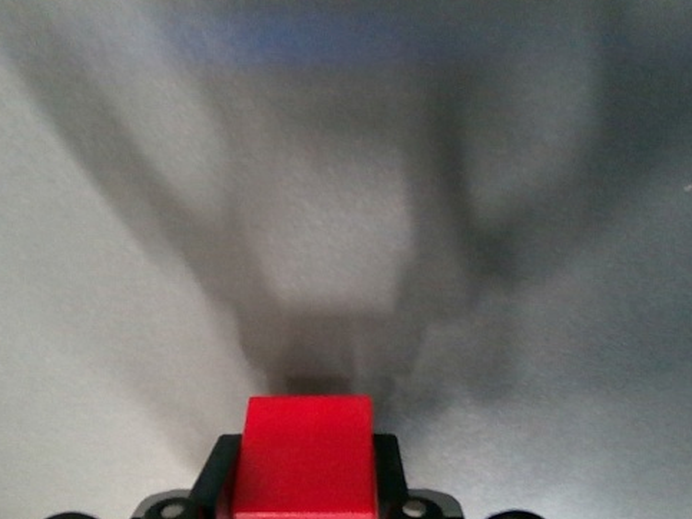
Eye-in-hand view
Which is at a greater distance from the camera, the spot at pixel (645, 503) or the spot at pixel (297, 481)? -> the spot at pixel (645, 503)
ok so the spot at pixel (23, 472) and the spot at pixel (596, 29), which one is further away from the camera in this shot -> the spot at pixel (23, 472)
Report the point-to-point distance between the spot at pixel (645, 503) and the spot at pixel (297, 481). Roughly is fine. -> about 15 cm
In this picture, how far from the camera is the spot at pixel (686, 430)? Roughly is fine. -> about 18 cm
Please tell me the depth of the spot at pixel (116, 200) as seen from the camera. Roughly is fine. -> about 13 cm
Say the depth of the spot at pixel (545, 165). Roughly is fine. -> about 12 cm
